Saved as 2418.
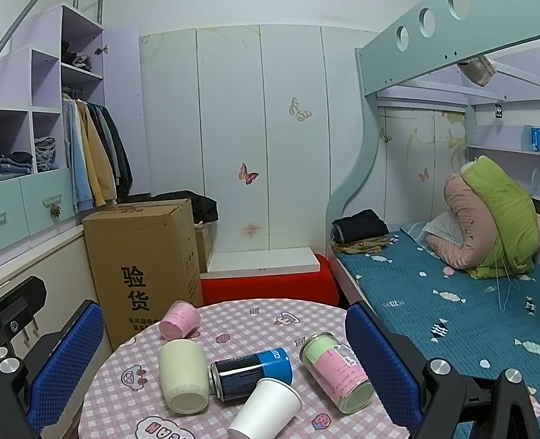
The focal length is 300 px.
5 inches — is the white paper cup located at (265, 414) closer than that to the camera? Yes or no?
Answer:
No.
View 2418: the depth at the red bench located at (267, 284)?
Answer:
61.1 inches, roughly.
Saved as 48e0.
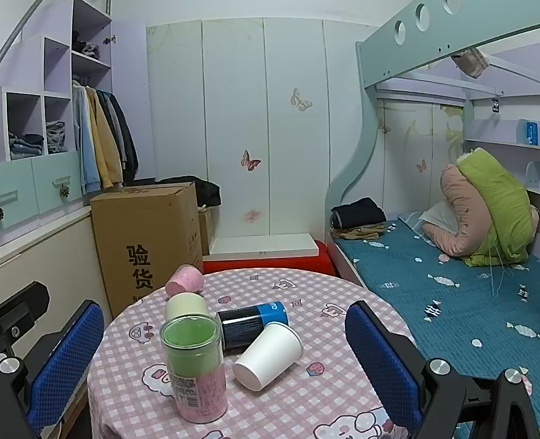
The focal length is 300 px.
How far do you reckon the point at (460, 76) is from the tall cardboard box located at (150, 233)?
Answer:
It comes to 90.6 inches.
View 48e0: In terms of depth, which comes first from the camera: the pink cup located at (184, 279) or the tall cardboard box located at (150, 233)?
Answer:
The nearer one is the pink cup.
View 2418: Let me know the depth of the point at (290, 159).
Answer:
It's 70.7 inches away.
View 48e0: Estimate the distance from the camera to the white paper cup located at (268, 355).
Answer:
14.4 inches or so.
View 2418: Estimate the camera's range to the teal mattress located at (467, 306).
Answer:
It's about 39.8 inches away.
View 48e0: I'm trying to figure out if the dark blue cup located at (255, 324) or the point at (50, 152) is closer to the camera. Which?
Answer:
The dark blue cup located at (255, 324) is the nearer one.
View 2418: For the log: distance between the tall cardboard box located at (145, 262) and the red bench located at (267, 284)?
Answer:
About 25.9 inches, straight-line.
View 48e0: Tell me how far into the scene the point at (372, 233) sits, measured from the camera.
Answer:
67.0 inches or so.
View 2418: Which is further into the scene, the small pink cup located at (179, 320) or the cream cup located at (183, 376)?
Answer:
The small pink cup lies farther out.
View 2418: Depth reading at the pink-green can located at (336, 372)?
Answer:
Approximately 14.6 inches.
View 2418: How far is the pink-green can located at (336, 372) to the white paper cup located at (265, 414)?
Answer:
4.6 inches
